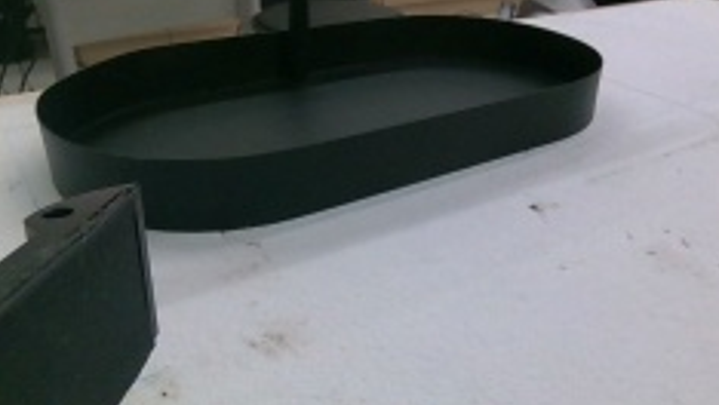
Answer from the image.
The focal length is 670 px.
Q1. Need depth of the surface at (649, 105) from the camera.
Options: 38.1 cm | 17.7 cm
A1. 38.1 cm

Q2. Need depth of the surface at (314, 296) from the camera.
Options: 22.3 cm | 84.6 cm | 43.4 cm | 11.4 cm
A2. 22.3 cm

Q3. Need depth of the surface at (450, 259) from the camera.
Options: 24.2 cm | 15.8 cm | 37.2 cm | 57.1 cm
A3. 24.2 cm

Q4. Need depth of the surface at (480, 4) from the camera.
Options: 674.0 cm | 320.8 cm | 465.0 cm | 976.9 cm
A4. 320.8 cm

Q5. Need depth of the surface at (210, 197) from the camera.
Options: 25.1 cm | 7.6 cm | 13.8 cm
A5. 25.1 cm

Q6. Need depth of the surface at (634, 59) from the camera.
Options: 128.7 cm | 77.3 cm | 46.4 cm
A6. 46.4 cm

